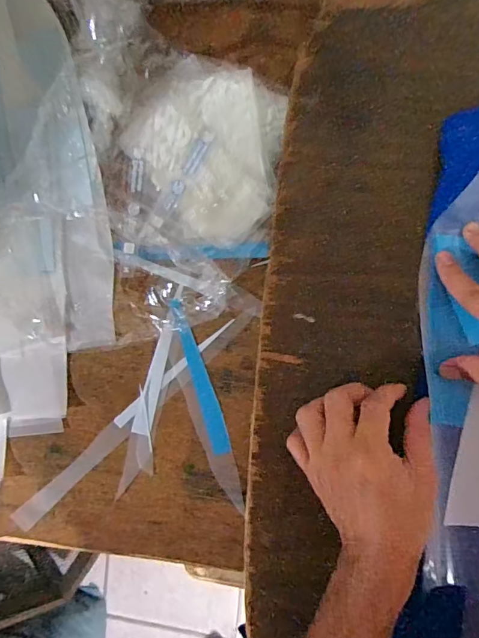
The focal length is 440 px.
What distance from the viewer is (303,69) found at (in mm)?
383

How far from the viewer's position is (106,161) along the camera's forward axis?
42.5 centimetres

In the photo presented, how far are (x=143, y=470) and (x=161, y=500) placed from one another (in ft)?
0.12

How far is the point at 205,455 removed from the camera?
1.435ft

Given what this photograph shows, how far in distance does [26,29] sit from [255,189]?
26.4 centimetres

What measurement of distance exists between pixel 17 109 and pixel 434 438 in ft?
1.59

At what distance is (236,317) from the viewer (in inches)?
16.98

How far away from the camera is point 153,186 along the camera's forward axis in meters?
0.43

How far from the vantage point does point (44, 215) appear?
431 millimetres

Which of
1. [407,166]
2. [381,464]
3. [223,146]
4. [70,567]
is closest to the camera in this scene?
[381,464]

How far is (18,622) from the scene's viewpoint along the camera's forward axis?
105.9 cm

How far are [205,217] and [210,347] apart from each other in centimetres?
12.7

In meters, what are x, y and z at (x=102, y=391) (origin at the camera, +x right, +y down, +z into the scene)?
(-0.138, 0.073, 0.440)

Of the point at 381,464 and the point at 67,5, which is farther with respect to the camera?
the point at 67,5

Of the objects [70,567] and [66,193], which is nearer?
[66,193]

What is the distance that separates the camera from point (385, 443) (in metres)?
0.32

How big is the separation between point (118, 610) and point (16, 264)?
1312 mm

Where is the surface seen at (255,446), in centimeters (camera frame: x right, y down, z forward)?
(1.4, 11.5, 39.4)

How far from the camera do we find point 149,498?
17.32 inches

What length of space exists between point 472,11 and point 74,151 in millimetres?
368

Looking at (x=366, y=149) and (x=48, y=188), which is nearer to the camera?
(x=366, y=149)

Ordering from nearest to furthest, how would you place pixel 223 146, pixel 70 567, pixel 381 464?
pixel 381 464
pixel 223 146
pixel 70 567

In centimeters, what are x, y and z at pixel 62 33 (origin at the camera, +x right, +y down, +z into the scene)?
(-16.1, -26.0, 40.2)
